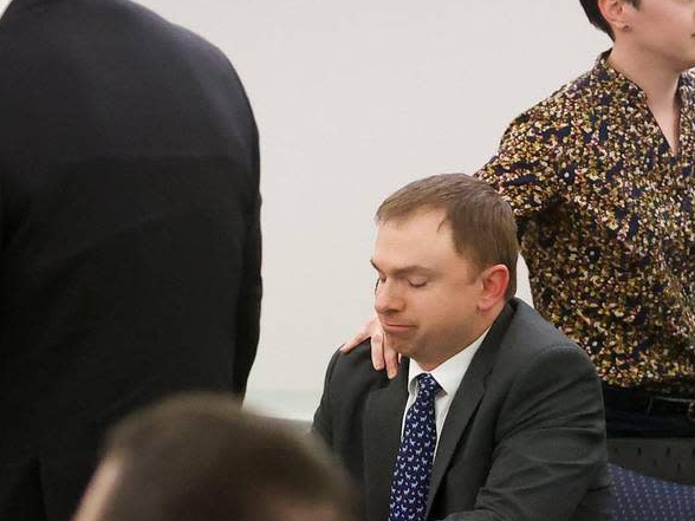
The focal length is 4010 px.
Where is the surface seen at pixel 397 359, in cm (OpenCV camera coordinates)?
(7, 13, 542)

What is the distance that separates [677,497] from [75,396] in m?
2.07

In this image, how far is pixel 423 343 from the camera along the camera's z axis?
17.0 ft

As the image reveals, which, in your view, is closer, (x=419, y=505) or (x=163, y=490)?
(x=163, y=490)

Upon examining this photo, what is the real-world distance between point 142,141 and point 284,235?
6434mm

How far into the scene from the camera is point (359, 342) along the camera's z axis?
5.78 m

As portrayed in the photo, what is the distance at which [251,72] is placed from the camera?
1025cm

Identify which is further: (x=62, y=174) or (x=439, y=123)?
(x=439, y=123)

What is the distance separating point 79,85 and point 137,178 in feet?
0.34

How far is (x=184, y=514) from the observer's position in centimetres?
162

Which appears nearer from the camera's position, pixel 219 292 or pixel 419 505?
pixel 219 292

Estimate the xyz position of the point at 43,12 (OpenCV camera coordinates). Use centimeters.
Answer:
(-30, -24, 391)

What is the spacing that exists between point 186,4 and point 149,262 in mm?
6578

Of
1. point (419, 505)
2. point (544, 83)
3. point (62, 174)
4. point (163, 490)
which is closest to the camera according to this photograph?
point (163, 490)

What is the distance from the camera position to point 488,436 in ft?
16.9

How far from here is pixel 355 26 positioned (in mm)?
10056

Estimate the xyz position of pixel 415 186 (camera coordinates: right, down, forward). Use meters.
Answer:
(0.09, -0.10, 5.30)

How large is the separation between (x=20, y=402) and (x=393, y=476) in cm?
152

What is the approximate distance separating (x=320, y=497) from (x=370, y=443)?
11.9ft

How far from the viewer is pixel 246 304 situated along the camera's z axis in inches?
166

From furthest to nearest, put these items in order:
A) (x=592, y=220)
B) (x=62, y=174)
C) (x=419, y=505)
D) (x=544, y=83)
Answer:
1. (x=544, y=83)
2. (x=592, y=220)
3. (x=419, y=505)
4. (x=62, y=174)

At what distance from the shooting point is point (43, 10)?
12.8 feet

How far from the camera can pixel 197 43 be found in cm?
412
